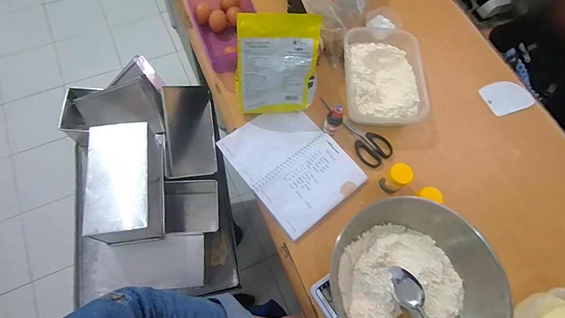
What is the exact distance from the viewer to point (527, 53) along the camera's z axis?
104.2cm

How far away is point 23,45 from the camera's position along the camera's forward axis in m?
1.539

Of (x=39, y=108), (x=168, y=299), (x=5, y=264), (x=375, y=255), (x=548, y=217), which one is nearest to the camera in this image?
(x=168, y=299)

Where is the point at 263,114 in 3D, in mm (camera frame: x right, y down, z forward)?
(-45, -102, 695)

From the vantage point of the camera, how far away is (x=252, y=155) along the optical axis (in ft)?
2.156

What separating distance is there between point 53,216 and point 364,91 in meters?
1.427

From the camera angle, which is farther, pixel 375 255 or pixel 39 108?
pixel 39 108

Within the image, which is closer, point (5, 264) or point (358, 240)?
point (358, 240)

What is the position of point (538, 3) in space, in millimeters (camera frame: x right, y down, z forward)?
(865, -525, 1085)

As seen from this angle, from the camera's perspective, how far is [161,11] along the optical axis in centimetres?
180.7

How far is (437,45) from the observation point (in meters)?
0.799

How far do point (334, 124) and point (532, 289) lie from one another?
1.585 ft

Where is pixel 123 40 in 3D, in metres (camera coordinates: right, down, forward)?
(-0.954, -0.709, 1.749)

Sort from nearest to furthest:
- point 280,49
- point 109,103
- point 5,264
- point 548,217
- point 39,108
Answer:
point 280,49, point 548,217, point 109,103, point 5,264, point 39,108

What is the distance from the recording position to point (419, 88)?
2.291 feet

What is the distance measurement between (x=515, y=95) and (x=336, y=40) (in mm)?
442

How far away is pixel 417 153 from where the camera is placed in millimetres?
692

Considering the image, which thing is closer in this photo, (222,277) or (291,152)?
(291,152)

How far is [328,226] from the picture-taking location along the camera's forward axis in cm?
61.6

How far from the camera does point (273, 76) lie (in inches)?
24.03

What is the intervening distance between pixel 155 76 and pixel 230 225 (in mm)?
444

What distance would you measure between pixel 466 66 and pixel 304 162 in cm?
48.9

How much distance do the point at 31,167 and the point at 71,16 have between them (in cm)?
88.3
